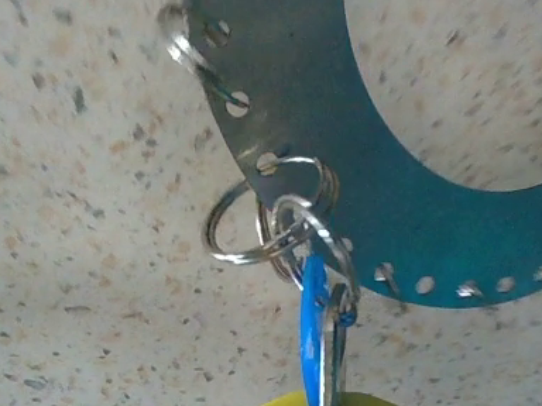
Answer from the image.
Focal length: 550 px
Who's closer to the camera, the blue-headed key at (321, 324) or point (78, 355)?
blue-headed key at (321, 324)
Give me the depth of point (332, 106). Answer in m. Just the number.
0.130
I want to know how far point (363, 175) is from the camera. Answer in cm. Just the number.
13.6
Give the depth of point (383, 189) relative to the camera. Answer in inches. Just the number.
5.4
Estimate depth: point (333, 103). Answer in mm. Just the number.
130
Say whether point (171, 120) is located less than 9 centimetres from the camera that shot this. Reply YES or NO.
NO
